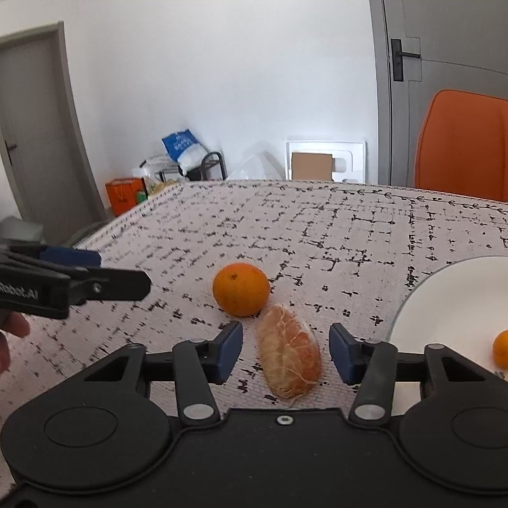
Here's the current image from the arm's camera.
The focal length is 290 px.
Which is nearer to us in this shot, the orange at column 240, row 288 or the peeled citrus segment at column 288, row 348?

peeled citrus segment

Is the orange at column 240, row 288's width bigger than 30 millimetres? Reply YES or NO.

YES

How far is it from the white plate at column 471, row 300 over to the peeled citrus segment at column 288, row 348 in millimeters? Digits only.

128

